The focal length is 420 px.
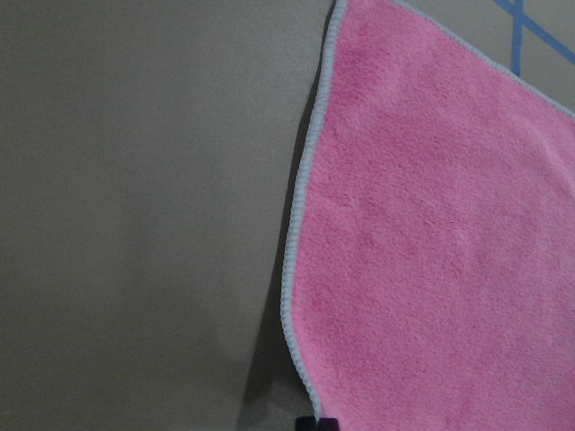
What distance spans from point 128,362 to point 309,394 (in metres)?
0.078

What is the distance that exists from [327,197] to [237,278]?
60 millimetres

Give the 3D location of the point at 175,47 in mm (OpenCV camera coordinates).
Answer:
(-48, -73, 179)

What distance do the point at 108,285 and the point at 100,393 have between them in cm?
3.9

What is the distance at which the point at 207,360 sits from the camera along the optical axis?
0.172m

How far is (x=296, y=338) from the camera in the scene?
0.188 metres

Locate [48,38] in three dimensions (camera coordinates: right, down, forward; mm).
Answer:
(-90, -68, 157)

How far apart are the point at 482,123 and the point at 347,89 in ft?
0.332

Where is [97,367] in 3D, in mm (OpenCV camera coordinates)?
(-70, 55, 153)

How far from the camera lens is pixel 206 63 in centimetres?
18.5

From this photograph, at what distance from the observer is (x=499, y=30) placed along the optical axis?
290 millimetres

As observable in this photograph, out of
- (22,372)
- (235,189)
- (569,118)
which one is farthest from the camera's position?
(569,118)

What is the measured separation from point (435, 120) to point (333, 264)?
11.0cm

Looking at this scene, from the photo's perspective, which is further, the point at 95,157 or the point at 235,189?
the point at 235,189

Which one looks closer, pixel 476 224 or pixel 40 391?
pixel 40 391

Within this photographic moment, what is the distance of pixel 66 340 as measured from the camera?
0.149m

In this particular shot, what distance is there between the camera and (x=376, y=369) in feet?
0.673

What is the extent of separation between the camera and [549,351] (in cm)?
26.9

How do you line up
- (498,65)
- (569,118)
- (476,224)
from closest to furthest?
(476,224) < (498,65) < (569,118)

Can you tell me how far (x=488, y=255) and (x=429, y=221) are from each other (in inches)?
1.99

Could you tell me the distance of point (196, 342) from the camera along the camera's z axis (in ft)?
0.559

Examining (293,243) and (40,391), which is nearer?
(40,391)

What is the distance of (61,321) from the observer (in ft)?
0.488
